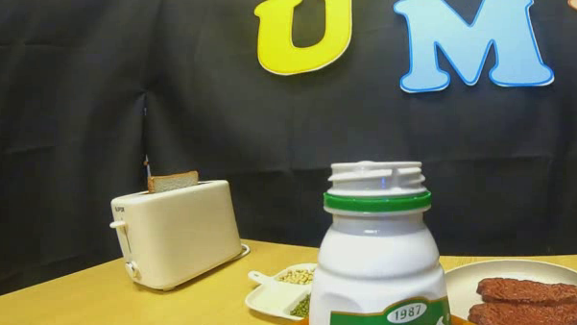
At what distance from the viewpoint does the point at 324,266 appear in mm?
100

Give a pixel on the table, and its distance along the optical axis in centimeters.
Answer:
[177, 319], 33.8 centimeters

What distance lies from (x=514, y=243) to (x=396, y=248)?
0.59 metres

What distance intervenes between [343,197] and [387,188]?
14 millimetres

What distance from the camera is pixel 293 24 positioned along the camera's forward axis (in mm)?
717

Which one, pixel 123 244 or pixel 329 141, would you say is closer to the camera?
pixel 123 244

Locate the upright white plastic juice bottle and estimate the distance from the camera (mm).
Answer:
(378, 319), 82 mm

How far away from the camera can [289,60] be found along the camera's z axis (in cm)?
72.1

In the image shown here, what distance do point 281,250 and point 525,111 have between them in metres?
0.57

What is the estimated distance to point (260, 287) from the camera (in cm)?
37.8

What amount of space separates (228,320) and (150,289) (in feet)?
0.66

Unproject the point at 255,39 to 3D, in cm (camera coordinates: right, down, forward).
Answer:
(-10.6, -36.3, 77.1)

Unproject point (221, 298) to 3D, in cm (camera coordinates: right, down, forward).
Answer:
(-10.5, 20.7, 39.5)

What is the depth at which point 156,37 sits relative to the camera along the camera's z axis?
97.9 cm

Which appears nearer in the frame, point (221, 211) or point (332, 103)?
point (221, 211)

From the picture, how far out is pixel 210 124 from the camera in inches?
33.06

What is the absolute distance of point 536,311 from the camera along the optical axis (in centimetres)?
19.2

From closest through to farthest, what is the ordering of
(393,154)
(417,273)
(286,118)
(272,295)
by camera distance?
(417,273)
(272,295)
(393,154)
(286,118)

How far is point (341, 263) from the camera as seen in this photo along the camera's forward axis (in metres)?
0.09
